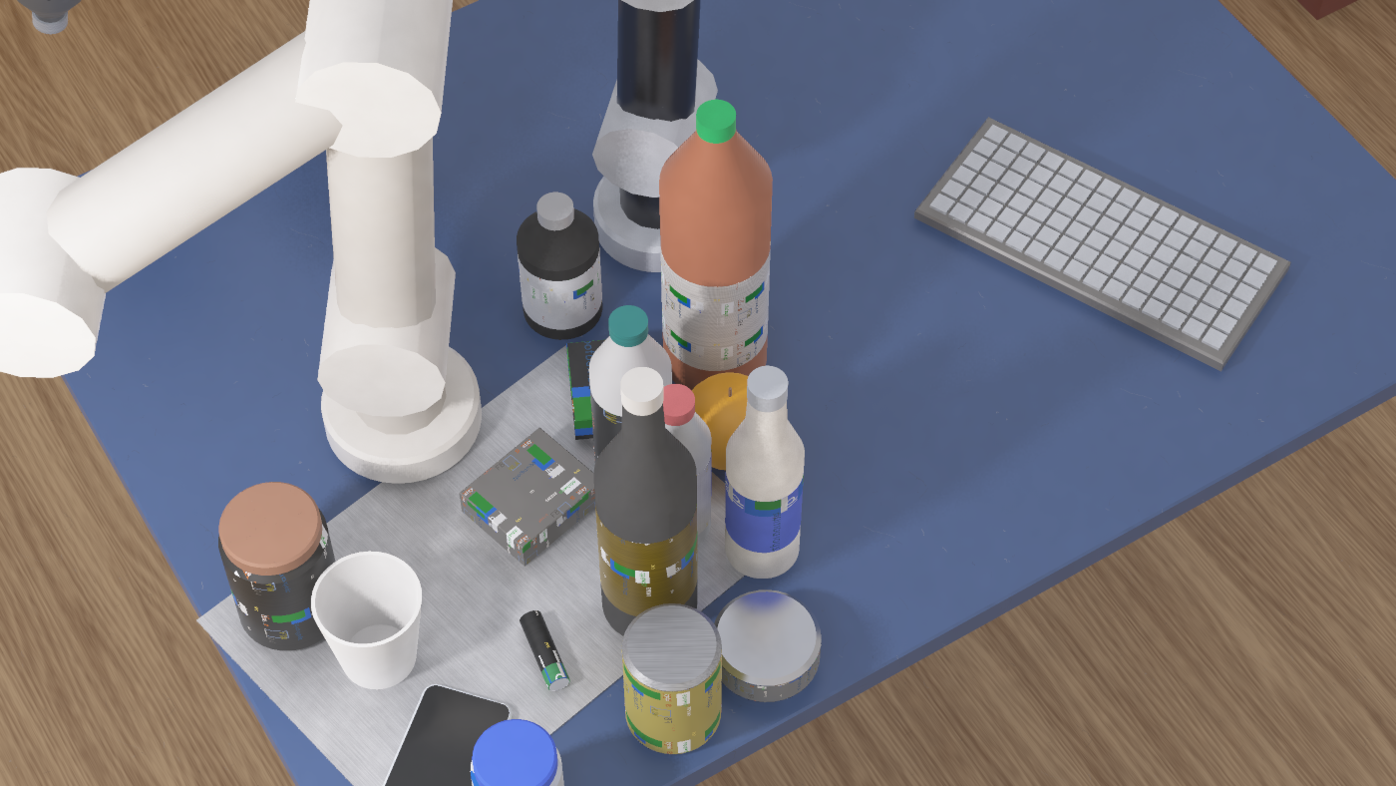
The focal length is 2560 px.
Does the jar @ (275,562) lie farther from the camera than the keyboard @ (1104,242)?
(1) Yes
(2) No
(2)
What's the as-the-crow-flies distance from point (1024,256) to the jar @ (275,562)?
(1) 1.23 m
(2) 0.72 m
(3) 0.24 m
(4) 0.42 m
(2)
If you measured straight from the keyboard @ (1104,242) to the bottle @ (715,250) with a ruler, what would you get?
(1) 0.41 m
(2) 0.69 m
(1)
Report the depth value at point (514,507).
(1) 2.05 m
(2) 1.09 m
(1)
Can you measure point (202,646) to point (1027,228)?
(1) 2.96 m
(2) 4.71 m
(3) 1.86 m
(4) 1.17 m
(4)
